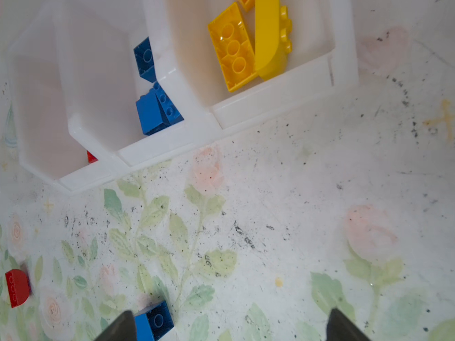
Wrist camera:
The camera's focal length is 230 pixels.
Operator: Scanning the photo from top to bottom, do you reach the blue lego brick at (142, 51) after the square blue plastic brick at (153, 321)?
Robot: no
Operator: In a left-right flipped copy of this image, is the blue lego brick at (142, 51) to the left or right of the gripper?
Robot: right
